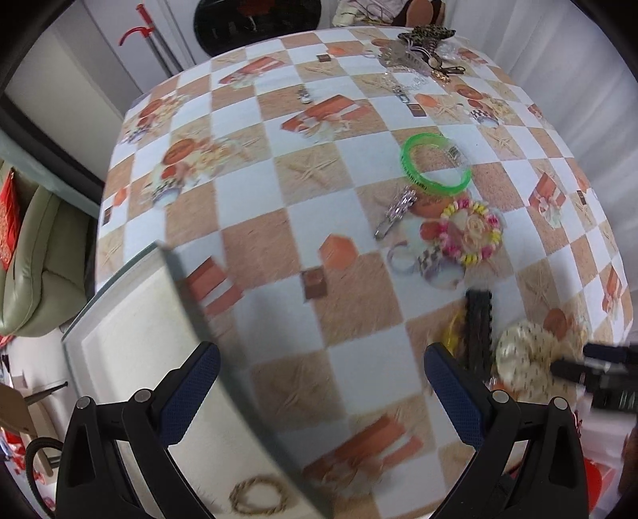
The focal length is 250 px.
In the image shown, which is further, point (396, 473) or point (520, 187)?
point (520, 187)

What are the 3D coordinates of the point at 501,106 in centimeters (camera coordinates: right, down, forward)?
(29.0, -26.9, 24.9)

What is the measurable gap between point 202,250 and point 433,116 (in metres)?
0.309

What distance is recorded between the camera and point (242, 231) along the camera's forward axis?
8.54 inches

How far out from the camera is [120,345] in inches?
7.56

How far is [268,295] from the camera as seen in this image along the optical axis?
7.96 inches

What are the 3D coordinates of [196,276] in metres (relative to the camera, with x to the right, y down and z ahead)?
(-0.118, 0.004, 0.210)

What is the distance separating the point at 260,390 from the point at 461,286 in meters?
0.195

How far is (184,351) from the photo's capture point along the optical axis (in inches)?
7.47

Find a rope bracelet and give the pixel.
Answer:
(259, 495)

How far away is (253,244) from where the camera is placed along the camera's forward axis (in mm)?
213

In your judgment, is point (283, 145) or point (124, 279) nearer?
point (124, 279)

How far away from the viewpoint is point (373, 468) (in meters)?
0.162

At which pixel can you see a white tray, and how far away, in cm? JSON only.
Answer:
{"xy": [119, 359], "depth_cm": 18.8}

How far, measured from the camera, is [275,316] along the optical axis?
0.649 ft

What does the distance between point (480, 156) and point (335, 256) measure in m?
0.219

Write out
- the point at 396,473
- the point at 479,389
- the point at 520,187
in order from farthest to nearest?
the point at 520,187 → the point at 396,473 → the point at 479,389

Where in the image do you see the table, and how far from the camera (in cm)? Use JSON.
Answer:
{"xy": [303, 207], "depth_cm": 21.8}

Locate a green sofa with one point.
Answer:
(36, 259)

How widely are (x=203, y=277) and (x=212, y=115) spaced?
22.4cm

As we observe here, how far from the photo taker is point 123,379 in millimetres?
183
